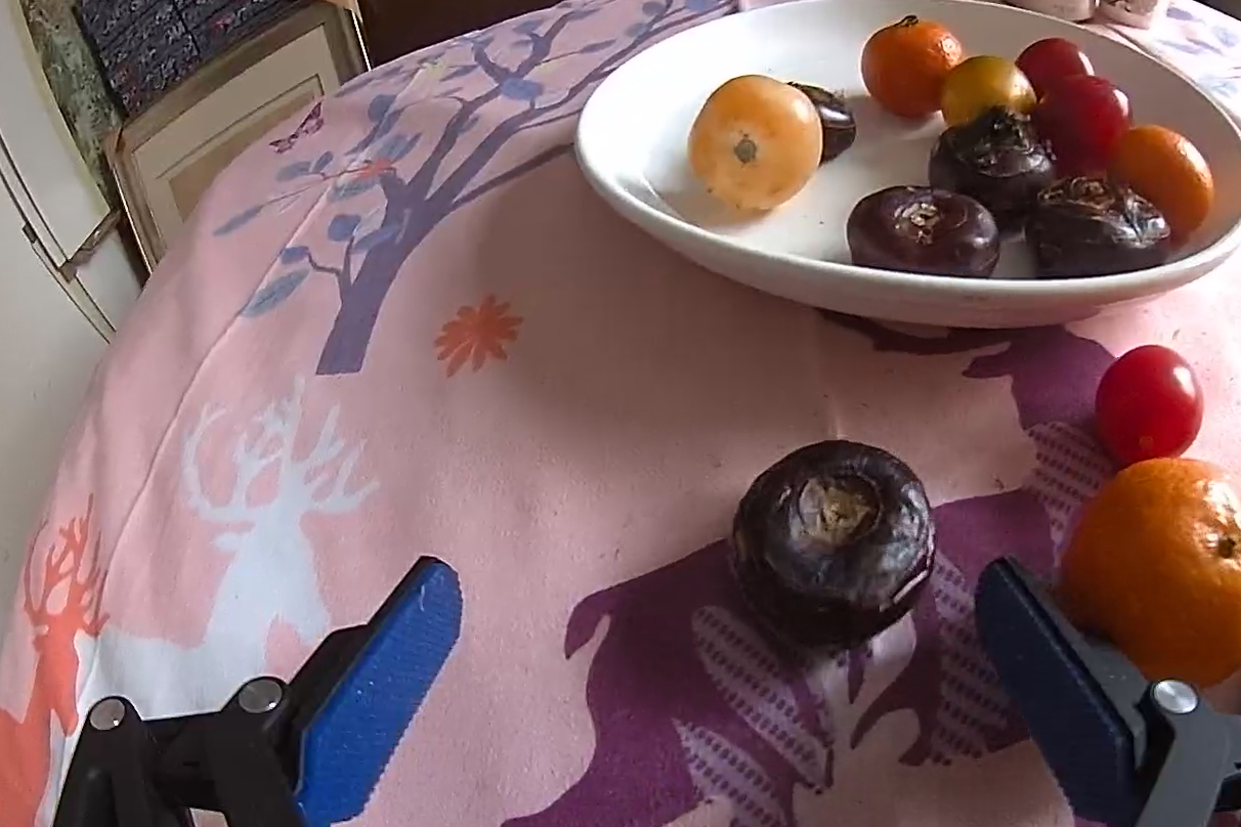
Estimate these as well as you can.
Planning a pinch grasp: is the dark fruit at 835,530 narrower than the 0.086 metres finger gap?
A: No
B: Yes
=> B
Does the red tomato at 1147,405 or the white plate sit farther from the camera?
A: the red tomato
B: the white plate
=> B
Can you estimate how far the red tomato at 1147,405 is from the white plate at 635,119?
A: 0.204 metres
B: 0.109 metres
C: 0.383 metres
=> A
Find the distance between the dark fruit at 835,530 and the camera.
A: 0.109 metres
B: 0.156 metres
=> A
